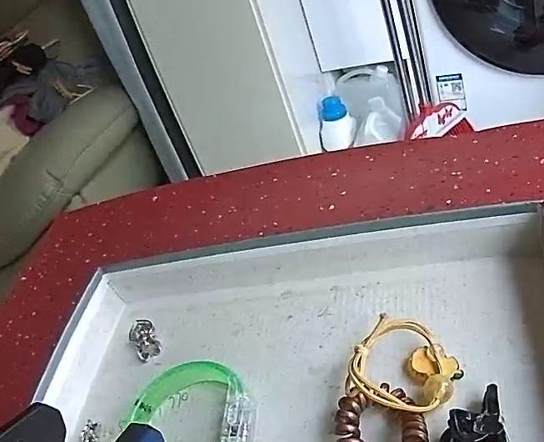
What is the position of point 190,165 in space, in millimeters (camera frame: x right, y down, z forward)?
(-197, -133, 1213)

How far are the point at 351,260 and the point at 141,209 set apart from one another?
248 millimetres

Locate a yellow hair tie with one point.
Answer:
(395, 369)

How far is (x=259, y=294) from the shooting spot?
312mm

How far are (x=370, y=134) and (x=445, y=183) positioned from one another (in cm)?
82.2

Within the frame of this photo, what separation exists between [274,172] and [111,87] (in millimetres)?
869

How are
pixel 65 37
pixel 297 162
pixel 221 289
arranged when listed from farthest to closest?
pixel 65 37, pixel 297 162, pixel 221 289

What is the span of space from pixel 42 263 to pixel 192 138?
718mm

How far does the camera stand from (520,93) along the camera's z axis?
3.737 feet

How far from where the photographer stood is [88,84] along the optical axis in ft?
4.000

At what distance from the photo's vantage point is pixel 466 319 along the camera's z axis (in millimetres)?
242

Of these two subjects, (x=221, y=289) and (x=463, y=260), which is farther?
(x=221, y=289)

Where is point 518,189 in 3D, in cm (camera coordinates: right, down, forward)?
(16.1, -2.4, 31.1)

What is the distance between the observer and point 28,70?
3.756 ft

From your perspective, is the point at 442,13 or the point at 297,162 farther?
the point at 442,13

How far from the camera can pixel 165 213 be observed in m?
0.448

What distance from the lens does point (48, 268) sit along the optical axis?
1.508 ft

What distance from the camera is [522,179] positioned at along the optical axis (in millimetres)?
317
